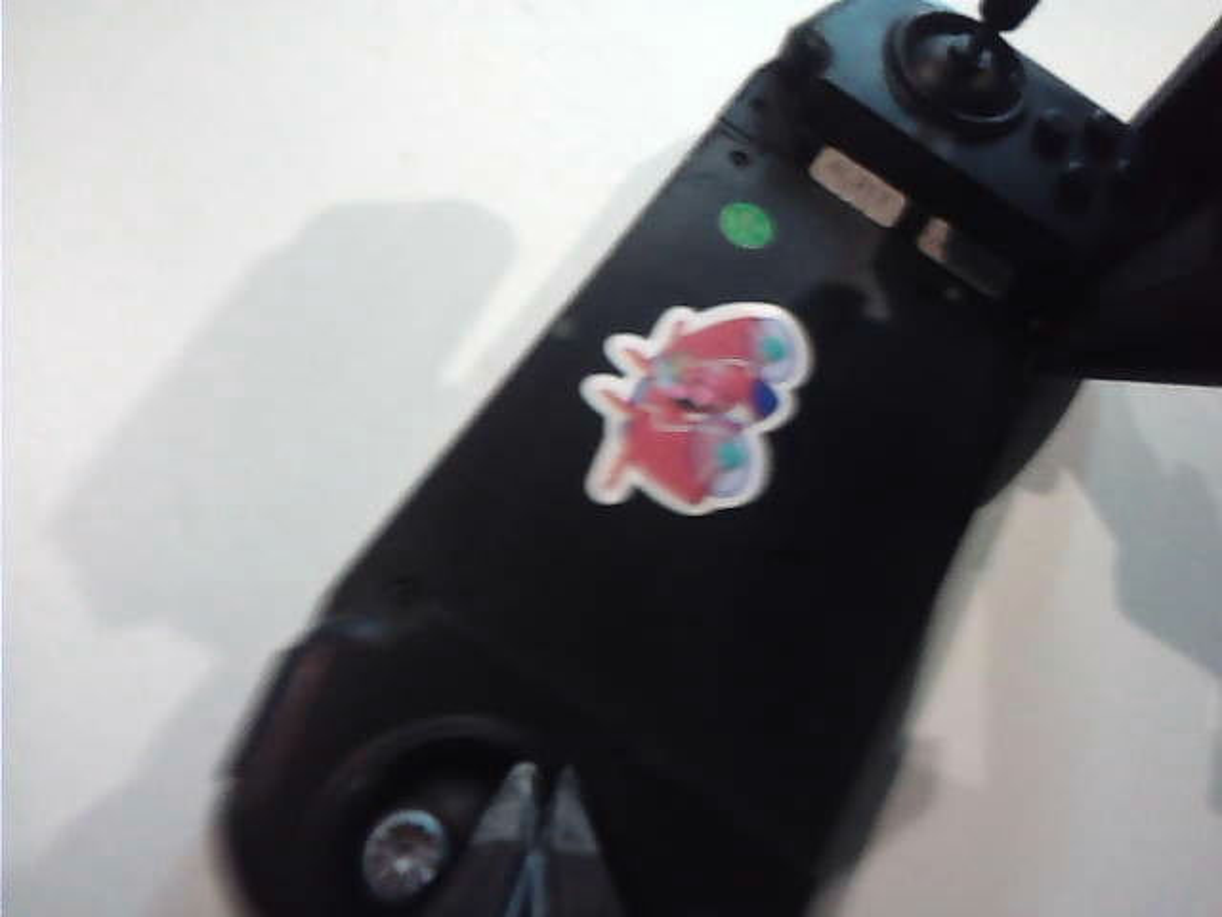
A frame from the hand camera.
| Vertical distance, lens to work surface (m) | 0.157 |
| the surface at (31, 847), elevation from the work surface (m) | 0.000 |
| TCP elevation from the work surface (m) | 0.057 |
